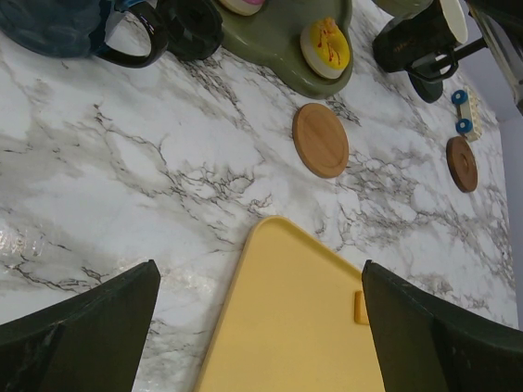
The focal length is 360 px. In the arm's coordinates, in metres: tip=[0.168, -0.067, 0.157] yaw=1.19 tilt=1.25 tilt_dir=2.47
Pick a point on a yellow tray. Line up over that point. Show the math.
Yellow tray: at (289, 375)
Going straight down, the gripper lands at: (132, 295)
Gap right in the image ≈ 0.150 m
Gap up in the image ≈ -0.066 m
Image right, in the arm's axes = (cos(yaw), sin(yaw)) = (cos(1.19), sin(1.19)) = (0.372, 0.928)
Image up, in the arm's axes = (-sin(yaw), cos(yaw)) = (-0.928, 0.372)
Move = gap right * image right + gap up * image up = 0.150 * (0.372, 0.928) + (-0.066) * (-0.928, 0.372) = (0.117, 0.115) m
Target = tip + move = (0.168, -0.067) + (0.117, 0.115) = (0.285, 0.048) m
Distance to move = sqrt(0.117^2 + 0.115^2) = 0.164 m
Lined up before moving (within 0.02 m)? 0.164 >= 0.02, so no
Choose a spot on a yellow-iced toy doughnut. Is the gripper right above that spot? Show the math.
Yellow-iced toy doughnut: at (325, 45)
Going straight down, the gripper lands at: (132, 295)
Gap right in the image ≈ 0.173 m
Gap up in the image ≈ 0.285 m
Image right, in the arm's axes = (cos(yaw), sin(yaw)) = (cos(1.19), sin(1.19)) = (0.372, 0.928)
Image up, in the arm's axes = (-sin(yaw), cos(yaw)) = (-0.928, 0.372)
Move = gap right * image right + gap up * image up = 0.173 * (0.372, 0.928) + 0.285 * (-0.928, 0.372) = (-0.200, 0.267) m
Target = tip + move = (0.168, -0.067) + (-0.200, 0.267) = (-0.032, 0.200) m
Distance to move = sqrt((-0.200)^2 + 0.267^2) = 0.334 m
Lined up (within 0.02 m)? 0.334 >= 0.02, so no
